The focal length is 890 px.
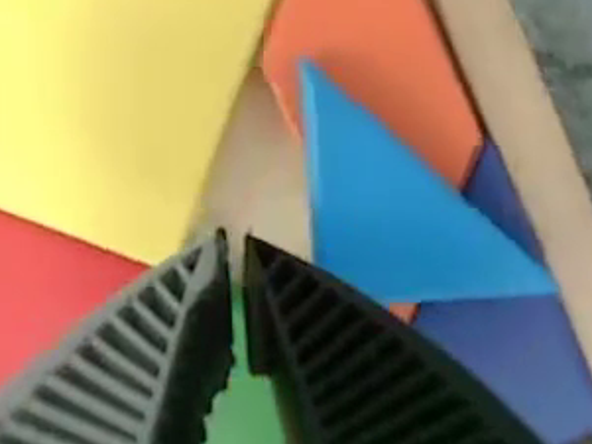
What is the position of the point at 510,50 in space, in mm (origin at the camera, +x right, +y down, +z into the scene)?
(33, -26, 134)

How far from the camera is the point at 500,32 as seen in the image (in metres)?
0.133

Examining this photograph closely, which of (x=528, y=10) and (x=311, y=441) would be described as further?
(x=528, y=10)

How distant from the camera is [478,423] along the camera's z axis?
0.302 feet

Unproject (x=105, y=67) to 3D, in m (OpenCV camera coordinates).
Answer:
(-0.028, -0.023, 0.131)

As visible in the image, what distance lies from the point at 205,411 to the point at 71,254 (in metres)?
0.041

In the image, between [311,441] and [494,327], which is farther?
[494,327]

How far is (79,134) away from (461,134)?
5.8 cm

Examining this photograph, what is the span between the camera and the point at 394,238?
13.7 centimetres

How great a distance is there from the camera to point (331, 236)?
136 mm

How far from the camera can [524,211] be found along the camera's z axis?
0.461ft

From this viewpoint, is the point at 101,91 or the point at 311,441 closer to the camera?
the point at 311,441

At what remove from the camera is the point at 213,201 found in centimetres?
14.1

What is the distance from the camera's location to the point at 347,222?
136 millimetres

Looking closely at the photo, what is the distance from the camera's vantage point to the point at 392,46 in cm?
13.3

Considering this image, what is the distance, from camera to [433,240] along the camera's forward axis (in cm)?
13.8

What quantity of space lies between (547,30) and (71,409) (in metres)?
0.090

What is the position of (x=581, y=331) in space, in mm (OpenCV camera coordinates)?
(46, 17, 146)
